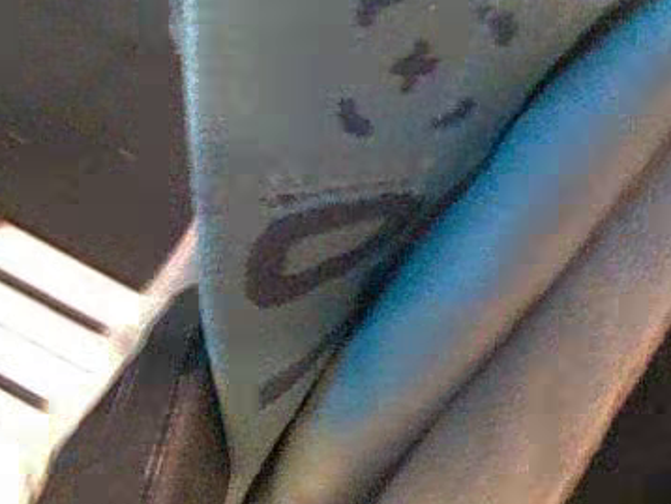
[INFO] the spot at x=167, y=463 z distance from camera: 7.4 cm
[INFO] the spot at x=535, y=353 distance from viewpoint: 8.3 cm
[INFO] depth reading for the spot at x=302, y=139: 6.7 cm
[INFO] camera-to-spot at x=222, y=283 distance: 7.7 cm
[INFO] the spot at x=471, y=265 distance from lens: 7.6 cm
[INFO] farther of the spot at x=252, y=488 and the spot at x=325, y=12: The spot at x=252, y=488
